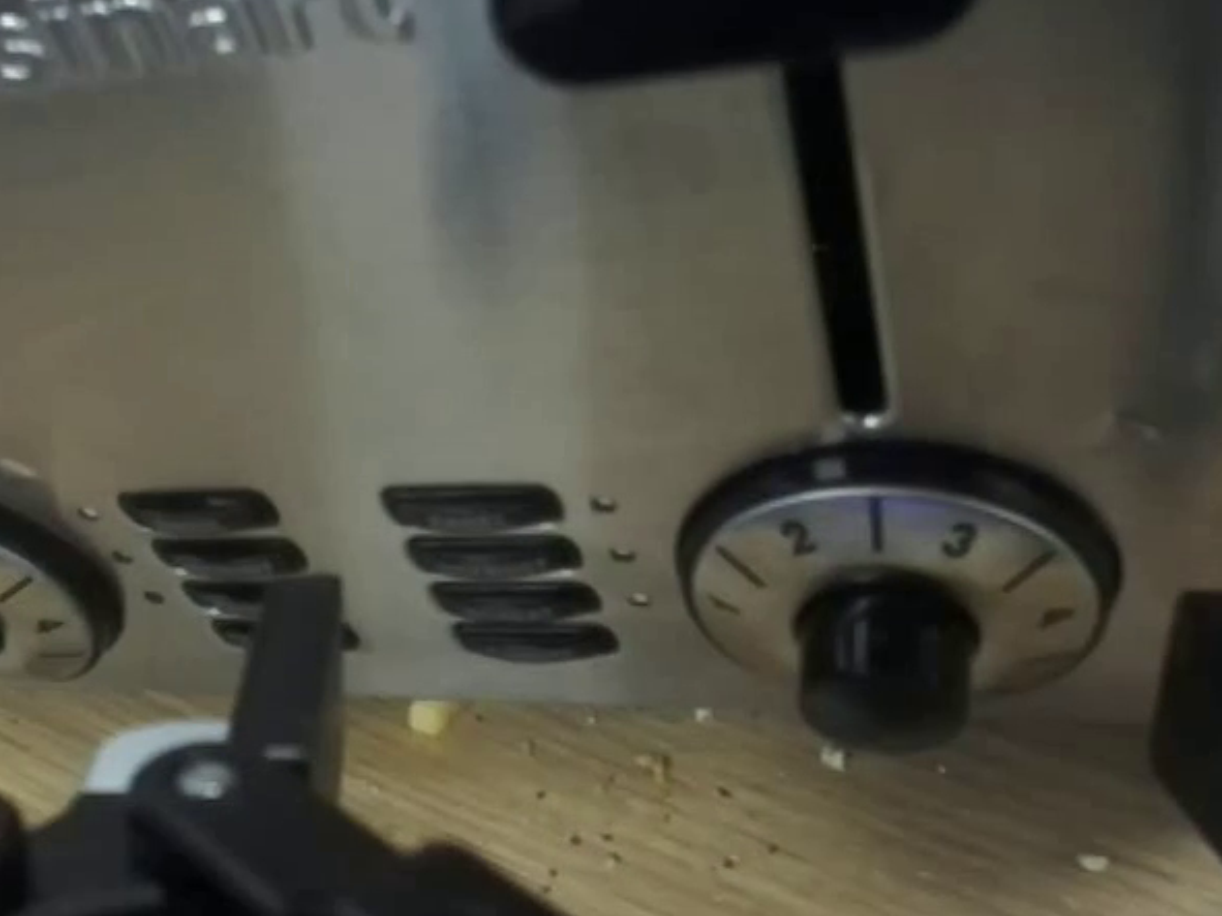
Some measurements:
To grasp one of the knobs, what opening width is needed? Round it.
0.02 m.

